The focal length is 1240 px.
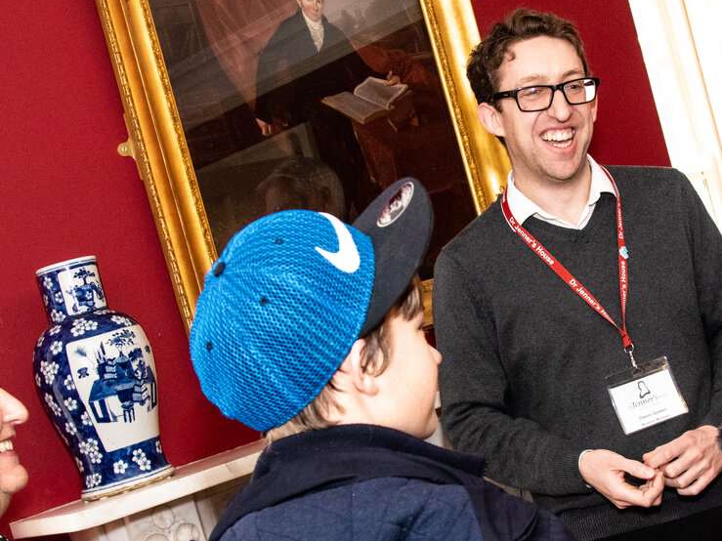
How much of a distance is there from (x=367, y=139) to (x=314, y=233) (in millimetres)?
2288

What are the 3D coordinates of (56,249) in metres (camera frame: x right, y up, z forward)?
(-0.78, 0.05, 3.29)

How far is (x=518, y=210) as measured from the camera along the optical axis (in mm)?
2793

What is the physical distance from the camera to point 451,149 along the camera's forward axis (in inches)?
151

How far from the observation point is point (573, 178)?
2.74 m

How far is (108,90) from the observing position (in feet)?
11.3

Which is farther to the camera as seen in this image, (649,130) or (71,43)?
(649,130)

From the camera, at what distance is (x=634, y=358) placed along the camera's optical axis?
262cm

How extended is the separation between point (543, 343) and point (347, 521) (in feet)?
4.77

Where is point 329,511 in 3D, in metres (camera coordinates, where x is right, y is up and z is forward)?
(-0.03, -0.25, 1.27)

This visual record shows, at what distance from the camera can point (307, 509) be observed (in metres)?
1.29

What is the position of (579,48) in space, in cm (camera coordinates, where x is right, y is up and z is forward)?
(51, 52, 288)

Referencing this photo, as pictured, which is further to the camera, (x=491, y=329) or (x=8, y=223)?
(x=8, y=223)

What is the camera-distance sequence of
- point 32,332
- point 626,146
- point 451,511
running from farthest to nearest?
point 626,146 → point 32,332 → point 451,511

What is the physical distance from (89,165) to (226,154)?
1.18ft

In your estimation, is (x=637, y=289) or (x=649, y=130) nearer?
(x=637, y=289)

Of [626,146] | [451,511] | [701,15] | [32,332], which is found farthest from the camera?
[701,15]

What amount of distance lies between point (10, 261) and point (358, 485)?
213 centimetres

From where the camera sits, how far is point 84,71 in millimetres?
3402

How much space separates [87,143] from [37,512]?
97cm

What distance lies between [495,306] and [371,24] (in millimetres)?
1374

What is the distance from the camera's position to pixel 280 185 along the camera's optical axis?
353cm

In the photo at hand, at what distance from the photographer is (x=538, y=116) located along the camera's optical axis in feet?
9.07
